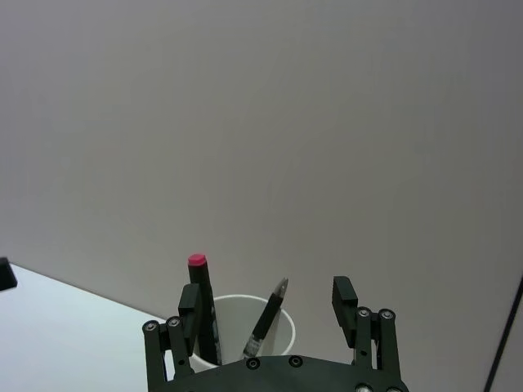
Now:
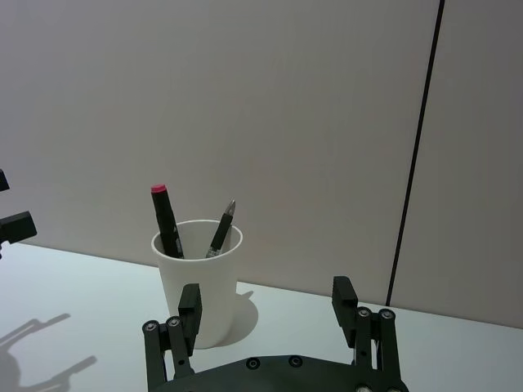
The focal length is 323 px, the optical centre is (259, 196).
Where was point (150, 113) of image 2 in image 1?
[198, 159]
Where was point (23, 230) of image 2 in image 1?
moved
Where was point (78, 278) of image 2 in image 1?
[99, 332]
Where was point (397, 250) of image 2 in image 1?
[498, 366]
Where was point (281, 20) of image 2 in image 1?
[370, 65]
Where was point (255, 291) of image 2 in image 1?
hidden
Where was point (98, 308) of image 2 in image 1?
[115, 380]
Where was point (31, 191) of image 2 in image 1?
[65, 225]
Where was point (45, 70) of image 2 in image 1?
[91, 102]
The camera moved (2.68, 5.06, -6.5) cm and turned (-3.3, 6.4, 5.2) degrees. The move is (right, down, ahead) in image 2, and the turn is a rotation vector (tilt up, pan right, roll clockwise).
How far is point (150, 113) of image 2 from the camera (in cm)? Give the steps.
Match in image 1: (198, 159)
Lens distortion: small
With the camera's turn undone = (198, 159) rotated by (3.3, -6.4, -5.2) degrees = (155, 146)
Shift in y = 146 - 113 = 33 px
Pixels from centre = 146 - 196 = -50 px
Depth = (focal length * move down - pixels from centre * move ahead) / shift = (323 * 5.06 - (-50) * (-6.5)) / 33 = (1634.38 - 325) / 33 = 1309.38 / 33 = 39.7 cm
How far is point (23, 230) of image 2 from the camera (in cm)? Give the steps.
Match in image 1: it moved, so can't triangulate
Estimated depth ≈ 23.4 cm
